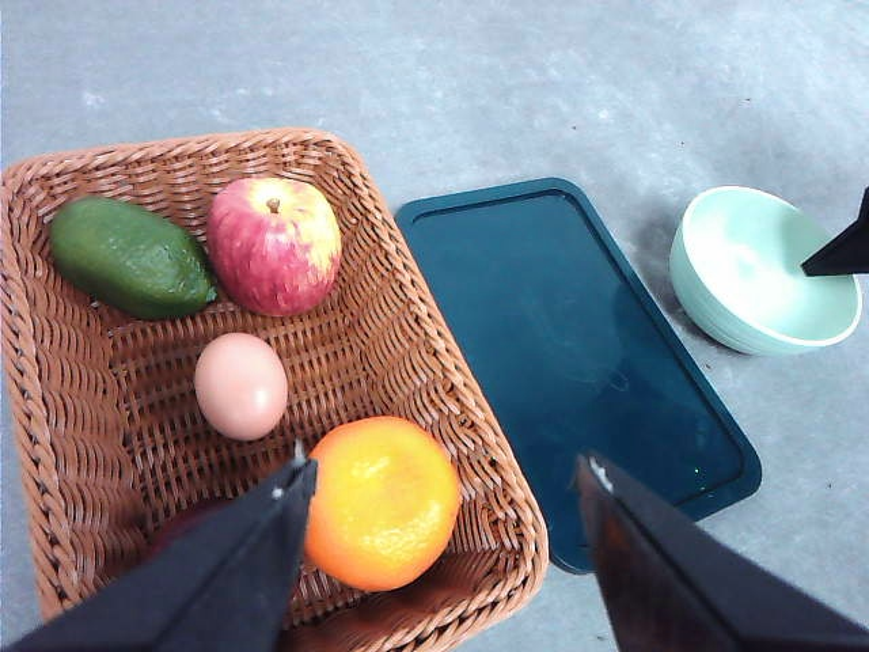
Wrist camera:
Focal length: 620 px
Judging by the image, how wide do you think the green avocado is? Roughly is fine.
2 inches.
Width of the red-yellow apple at pixel 273,227 please. Roughly is fine.
3 inches.
Work out how far the wicker basket at pixel 118,451 is from the green avocado at pixel 118,251. Roughly is fine.
4 inches.
